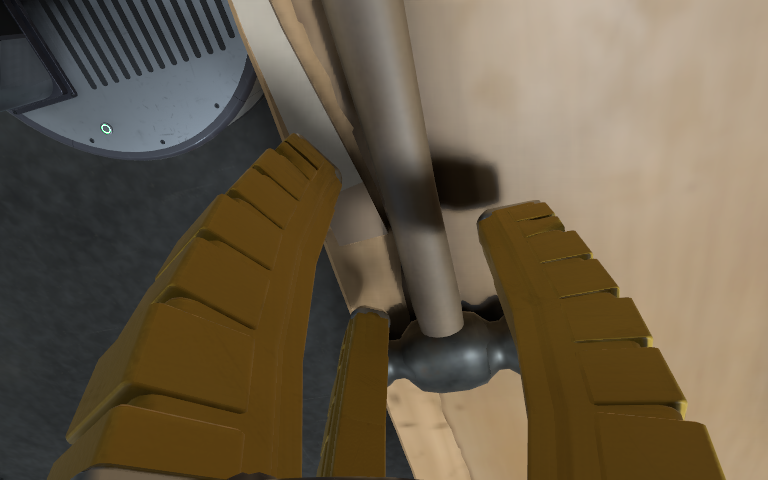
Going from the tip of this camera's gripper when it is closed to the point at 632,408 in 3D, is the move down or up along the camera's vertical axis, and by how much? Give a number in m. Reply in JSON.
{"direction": "down", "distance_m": 0.023}

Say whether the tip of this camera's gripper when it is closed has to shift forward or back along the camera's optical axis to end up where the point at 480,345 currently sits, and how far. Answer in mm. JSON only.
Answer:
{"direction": "forward", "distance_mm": 24}

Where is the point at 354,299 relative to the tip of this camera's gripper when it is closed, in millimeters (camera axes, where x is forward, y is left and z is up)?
(47, 17, -23)

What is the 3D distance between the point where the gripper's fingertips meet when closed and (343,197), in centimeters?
3.3

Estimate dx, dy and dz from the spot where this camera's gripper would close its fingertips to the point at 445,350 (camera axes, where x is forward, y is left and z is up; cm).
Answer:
(2.4, -2.1, -4.0)

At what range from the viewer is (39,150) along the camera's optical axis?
0.999 metres

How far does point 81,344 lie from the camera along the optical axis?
1368 mm

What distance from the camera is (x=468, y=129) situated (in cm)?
13.8

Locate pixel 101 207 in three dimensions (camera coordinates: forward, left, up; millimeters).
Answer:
(1079, 770, 89)

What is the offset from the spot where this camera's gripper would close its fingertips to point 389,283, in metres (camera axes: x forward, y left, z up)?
(0.041, 0.001, -0.015)

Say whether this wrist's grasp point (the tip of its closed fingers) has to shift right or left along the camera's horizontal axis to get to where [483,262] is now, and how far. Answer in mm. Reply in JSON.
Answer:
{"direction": "right", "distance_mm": 38}

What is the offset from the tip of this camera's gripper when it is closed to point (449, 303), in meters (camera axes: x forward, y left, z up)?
(0.018, -0.022, -0.020)

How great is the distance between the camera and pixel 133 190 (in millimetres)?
1048

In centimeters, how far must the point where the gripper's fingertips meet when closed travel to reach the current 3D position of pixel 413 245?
0.8

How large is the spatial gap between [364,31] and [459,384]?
0.136 m

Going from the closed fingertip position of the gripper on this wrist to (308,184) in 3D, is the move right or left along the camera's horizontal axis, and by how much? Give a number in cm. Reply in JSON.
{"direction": "left", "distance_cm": 2.3}

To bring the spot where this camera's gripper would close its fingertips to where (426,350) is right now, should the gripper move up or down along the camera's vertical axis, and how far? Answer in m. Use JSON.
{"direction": "down", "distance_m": 0.041}

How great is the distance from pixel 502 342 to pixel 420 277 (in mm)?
48

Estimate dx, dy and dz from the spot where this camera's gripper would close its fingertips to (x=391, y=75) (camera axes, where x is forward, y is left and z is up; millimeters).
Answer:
(-25, 2, 50)
